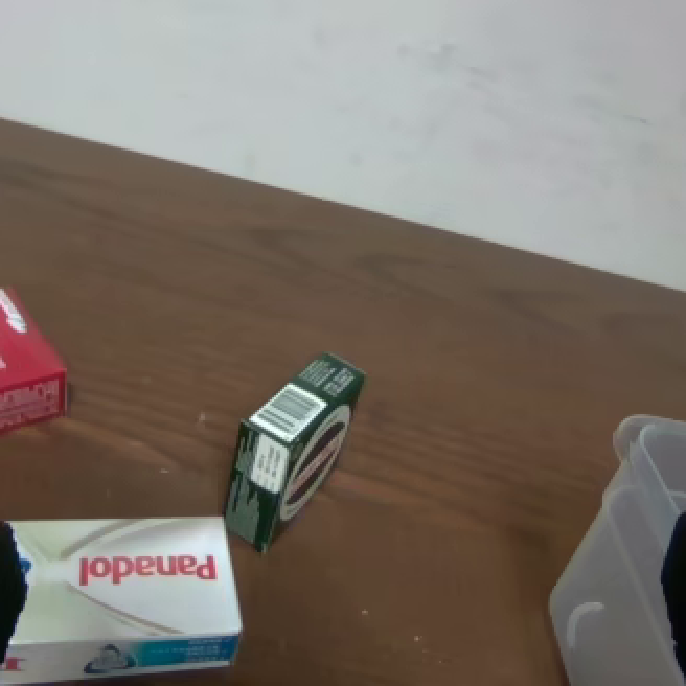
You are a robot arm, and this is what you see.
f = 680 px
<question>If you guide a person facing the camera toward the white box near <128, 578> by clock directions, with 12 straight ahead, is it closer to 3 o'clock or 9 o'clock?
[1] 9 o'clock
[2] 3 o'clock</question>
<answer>2</answer>
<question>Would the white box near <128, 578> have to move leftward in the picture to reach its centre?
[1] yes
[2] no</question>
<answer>2</answer>
